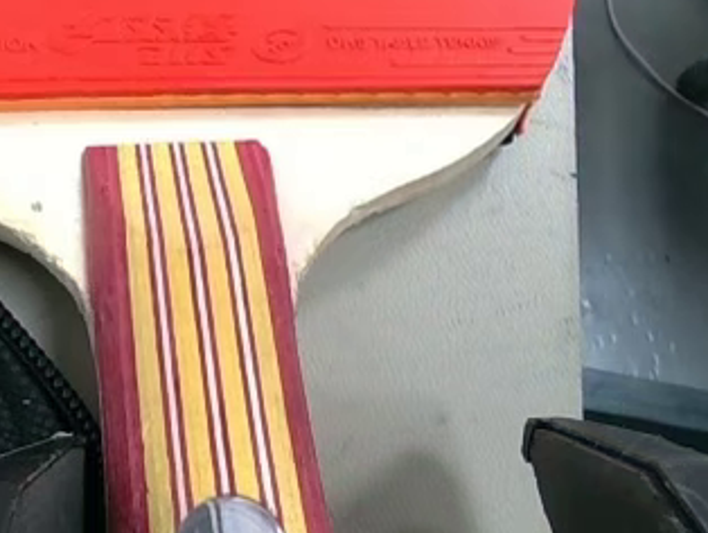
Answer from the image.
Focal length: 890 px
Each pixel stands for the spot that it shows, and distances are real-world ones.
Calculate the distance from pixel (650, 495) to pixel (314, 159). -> 0.073 m
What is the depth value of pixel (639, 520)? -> 0.083 m
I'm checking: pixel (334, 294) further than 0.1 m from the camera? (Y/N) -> Y
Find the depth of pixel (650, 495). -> 0.082 m
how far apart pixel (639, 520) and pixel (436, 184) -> 0.073 m
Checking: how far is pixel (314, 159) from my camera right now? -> 0.136 m
